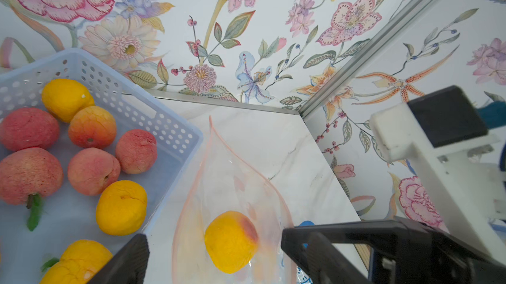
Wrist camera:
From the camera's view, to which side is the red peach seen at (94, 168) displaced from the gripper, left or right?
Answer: left
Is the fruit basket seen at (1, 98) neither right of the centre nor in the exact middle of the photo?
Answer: yes
